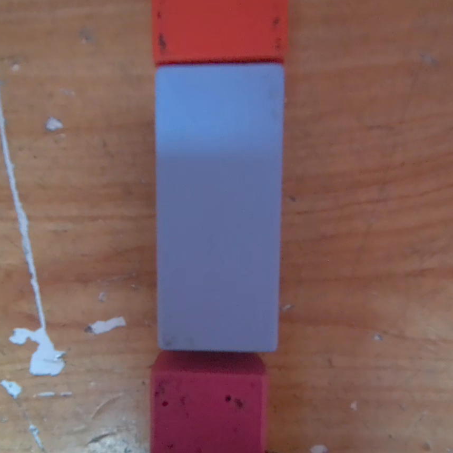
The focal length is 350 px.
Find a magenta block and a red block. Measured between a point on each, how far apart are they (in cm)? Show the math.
Magenta block: pixel (207, 419), depth ≈ 8.2 cm
Red block: pixel (220, 13), depth ≈ 7.6 cm
Offset in the image plane ≈ 8.3 cm
Depth offset = 8.2 - 7.6 = 0.6 cm
Distance = √(offset in the image plane² + depth offset²) = √(8.3² + 0.6²) = 8.3 cm
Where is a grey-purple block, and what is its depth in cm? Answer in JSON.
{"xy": [218, 205], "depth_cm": 8.0}
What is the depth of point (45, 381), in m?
0.105
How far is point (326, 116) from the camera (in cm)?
9.2
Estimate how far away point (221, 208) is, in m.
0.080
